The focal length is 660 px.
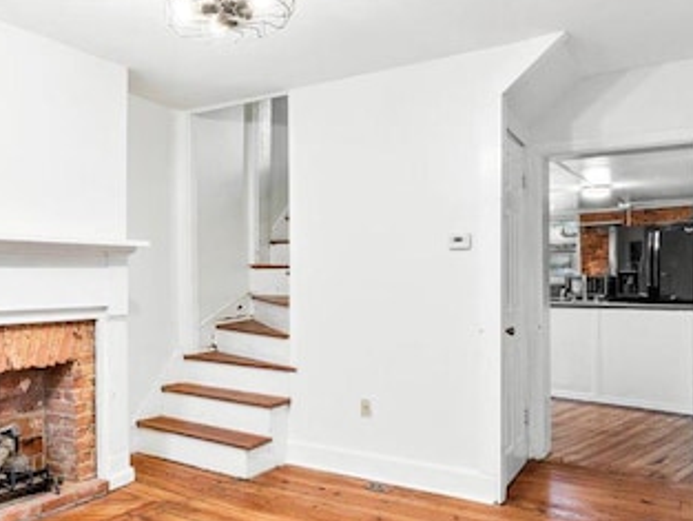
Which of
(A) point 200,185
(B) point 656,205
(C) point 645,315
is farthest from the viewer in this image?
(B) point 656,205

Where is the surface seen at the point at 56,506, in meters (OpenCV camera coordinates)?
(-1.48, 1.25, 3.15)

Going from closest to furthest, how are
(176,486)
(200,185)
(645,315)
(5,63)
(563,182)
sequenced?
(5,63) → (176,486) → (200,185) → (645,315) → (563,182)

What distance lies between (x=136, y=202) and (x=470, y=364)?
238 centimetres

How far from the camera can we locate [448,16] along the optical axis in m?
3.25

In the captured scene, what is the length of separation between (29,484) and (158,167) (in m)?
2.33

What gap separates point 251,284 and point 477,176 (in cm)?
232

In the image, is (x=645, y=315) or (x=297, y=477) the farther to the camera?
(x=645, y=315)

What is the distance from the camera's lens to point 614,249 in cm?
934

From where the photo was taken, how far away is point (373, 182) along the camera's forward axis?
4.08m

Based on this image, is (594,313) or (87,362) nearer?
(87,362)

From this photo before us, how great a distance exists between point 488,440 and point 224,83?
262 centimetres

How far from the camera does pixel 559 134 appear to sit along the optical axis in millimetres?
4477

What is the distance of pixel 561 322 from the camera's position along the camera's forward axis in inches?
275

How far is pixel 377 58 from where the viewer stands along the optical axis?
3823mm

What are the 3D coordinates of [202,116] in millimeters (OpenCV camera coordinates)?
(-1101, -1087, 4868)

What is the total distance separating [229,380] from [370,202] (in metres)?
1.59

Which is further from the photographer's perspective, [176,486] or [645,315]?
[645,315]

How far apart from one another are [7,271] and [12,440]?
0.93m

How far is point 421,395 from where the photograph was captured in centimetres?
392

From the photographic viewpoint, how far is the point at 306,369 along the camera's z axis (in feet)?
13.9

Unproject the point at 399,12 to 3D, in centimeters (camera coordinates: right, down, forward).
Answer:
(23, -116, 317)

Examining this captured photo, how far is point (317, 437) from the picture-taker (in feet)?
13.7
